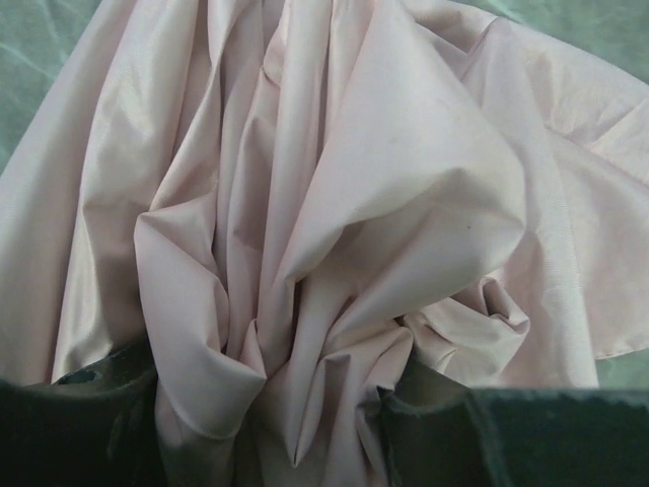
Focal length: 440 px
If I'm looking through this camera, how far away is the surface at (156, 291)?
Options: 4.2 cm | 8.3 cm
8.3 cm
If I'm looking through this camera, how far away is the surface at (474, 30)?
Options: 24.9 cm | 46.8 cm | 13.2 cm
13.2 cm
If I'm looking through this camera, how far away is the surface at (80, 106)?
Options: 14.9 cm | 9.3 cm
9.3 cm
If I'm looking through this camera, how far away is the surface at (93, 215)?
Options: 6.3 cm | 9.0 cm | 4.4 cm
9.0 cm
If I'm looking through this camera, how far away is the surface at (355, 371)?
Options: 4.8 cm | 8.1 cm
8.1 cm
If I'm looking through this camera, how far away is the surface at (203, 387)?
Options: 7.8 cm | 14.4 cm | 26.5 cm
7.8 cm
